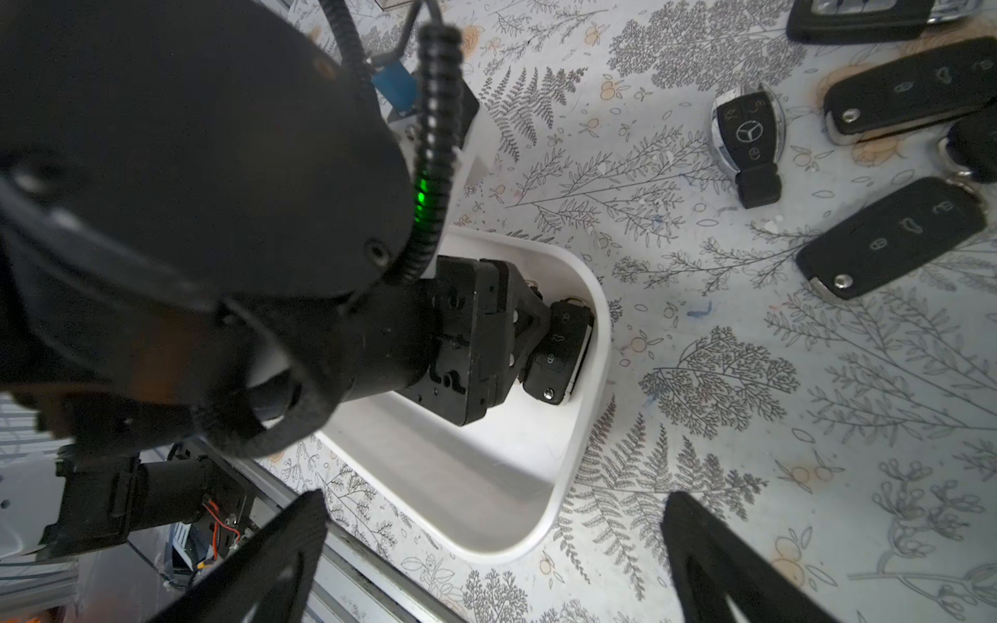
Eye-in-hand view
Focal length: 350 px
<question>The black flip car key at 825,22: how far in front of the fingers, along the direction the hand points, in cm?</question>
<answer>18.9 centimeters</answer>
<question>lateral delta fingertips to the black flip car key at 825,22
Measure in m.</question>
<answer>Right: 0.190 meters</answer>
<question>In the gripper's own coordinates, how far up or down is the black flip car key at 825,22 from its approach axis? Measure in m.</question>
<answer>Up: 0.138 meters</answer>
